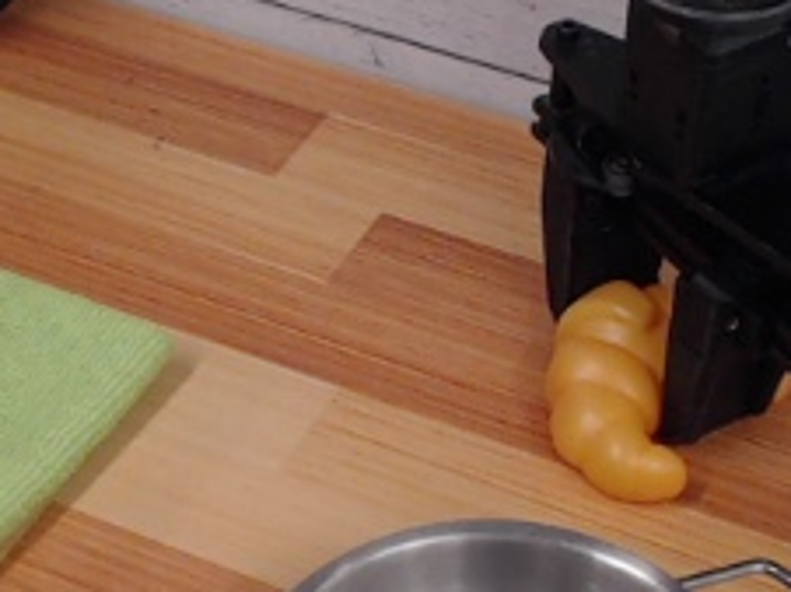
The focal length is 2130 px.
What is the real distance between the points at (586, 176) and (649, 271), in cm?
3.6
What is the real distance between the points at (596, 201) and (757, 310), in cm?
5.1
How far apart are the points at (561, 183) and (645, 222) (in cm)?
2.2
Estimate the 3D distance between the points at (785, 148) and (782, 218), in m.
0.019
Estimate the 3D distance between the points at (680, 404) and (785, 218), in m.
0.051
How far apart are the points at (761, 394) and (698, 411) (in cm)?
2.3
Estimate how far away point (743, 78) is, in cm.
42.5
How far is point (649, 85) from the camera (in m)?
0.438
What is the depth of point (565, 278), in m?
0.490
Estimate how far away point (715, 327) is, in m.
0.441
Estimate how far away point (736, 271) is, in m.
0.443
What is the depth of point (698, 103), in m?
0.425
